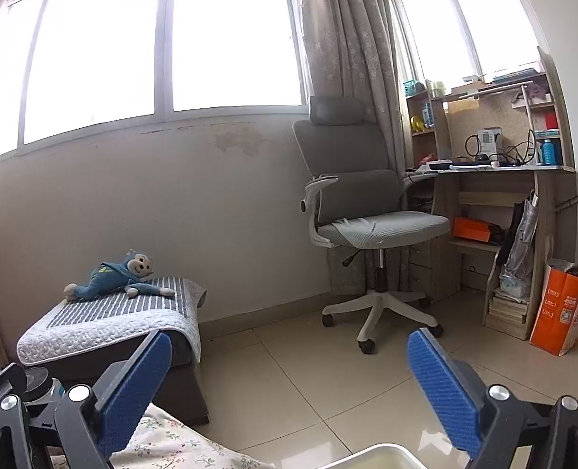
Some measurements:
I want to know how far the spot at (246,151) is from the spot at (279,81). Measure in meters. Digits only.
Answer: 0.452
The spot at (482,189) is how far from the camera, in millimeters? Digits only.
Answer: 1285
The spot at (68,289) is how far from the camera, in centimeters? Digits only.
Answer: 82.2
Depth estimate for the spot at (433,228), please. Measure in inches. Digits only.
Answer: 40.8
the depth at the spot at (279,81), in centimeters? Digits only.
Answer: 140.7
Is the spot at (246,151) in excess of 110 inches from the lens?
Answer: no
